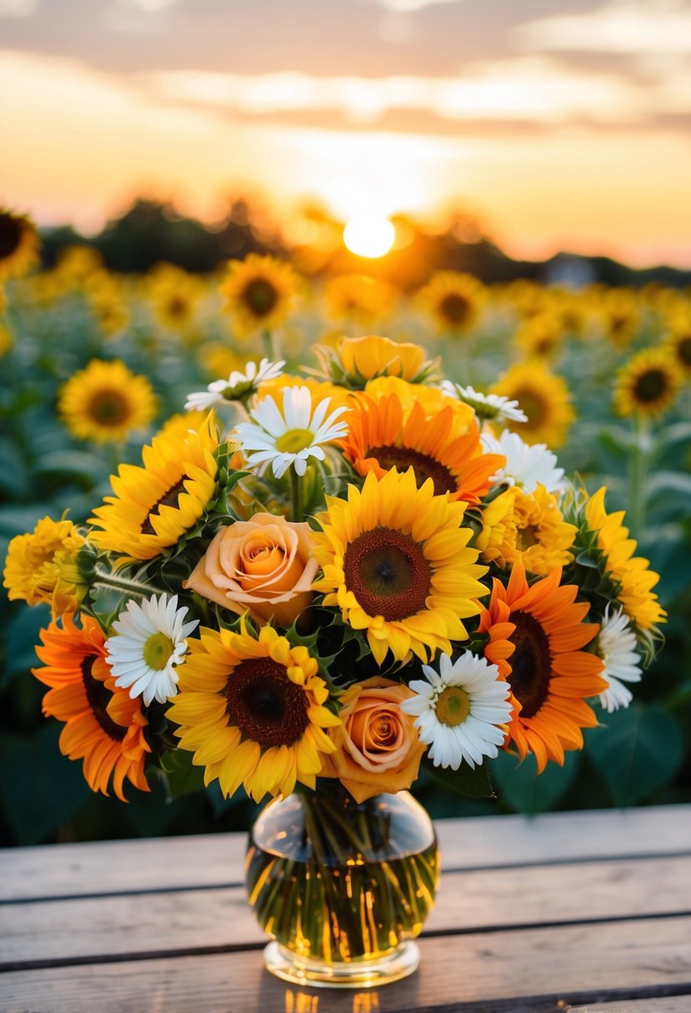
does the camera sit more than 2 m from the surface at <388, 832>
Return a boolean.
false
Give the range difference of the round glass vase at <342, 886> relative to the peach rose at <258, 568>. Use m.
The front-to-back separation from the peach rose at <258, 568> back to the round glass vase at <342, 886> is 0.18 m.
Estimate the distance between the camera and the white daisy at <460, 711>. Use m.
The white daisy at <460, 711> sits 1.18 m from the camera.
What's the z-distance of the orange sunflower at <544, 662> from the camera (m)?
From the lens, the orange sunflower at <544, 662> is about 1.25 m away.
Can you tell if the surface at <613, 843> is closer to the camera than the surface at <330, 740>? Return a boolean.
false
